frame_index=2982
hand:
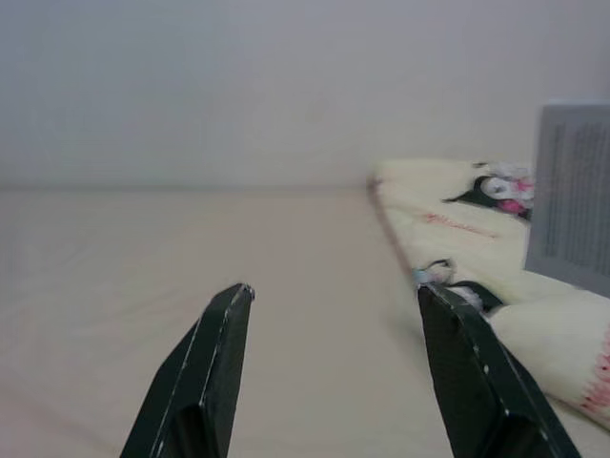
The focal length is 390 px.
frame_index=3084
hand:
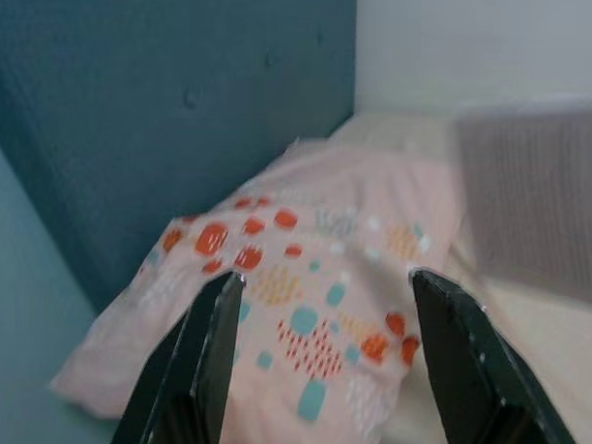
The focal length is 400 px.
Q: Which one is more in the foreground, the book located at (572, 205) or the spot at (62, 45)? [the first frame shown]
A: I'd say the book located at (572, 205).
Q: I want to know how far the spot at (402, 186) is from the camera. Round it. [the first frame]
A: It's roughly 35 inches from the lens.
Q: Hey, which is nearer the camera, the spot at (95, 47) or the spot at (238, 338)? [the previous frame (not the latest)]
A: The spot at (238, 338), I think.
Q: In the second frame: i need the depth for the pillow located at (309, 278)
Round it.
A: About 18 inches.
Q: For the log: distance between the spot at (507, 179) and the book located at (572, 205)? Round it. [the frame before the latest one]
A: Roughly 27 inches.
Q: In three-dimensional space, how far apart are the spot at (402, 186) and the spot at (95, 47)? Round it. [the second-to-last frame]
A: 28 inches
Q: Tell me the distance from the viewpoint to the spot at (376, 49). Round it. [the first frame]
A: The camera is 33 inches from the spot at (376, 49).
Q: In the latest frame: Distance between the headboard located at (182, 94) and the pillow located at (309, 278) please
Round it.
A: Just about 13 inches.
